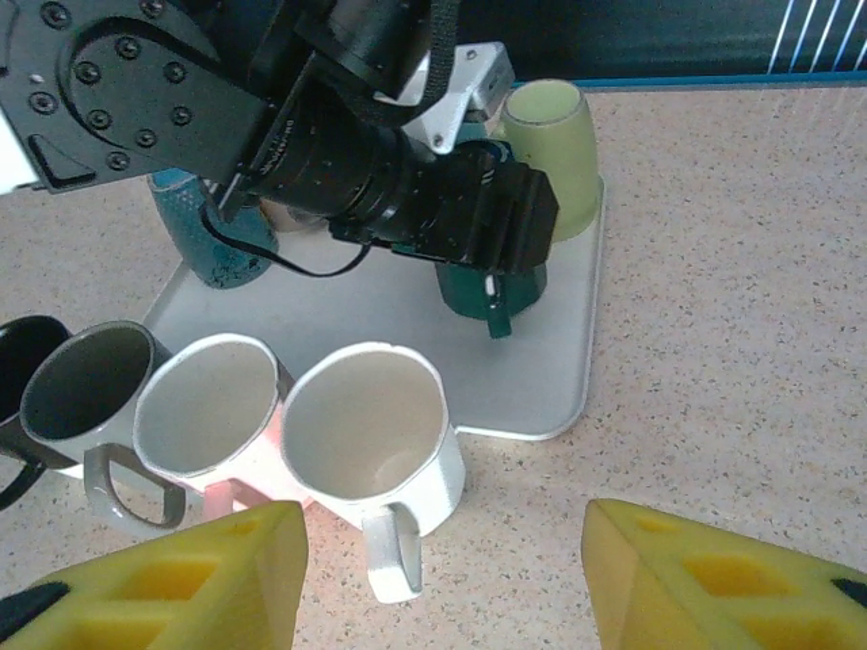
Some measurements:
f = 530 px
1. If the black mug at (27,358) is nudged a bit to the left in the camera view, does the horizontal gap between it and the pale green mug at (554,155) shrink?
No
2. When passing the black mug at (27,358) over to the dark green mug at (491,297), does the object travel leftward in the photo?
No
3. Is a small rightward camera yaw a good way to centre the white tray at (568,367)?
Yes
4. Two claims: the pale green mug at (554,155) is to the left of the grey mug at (95,393), or the pale green mug at (554,155) is to the right of the grey mug at (95,393), from the camera's view. Which direction appears in the false claim: left or right?
Left
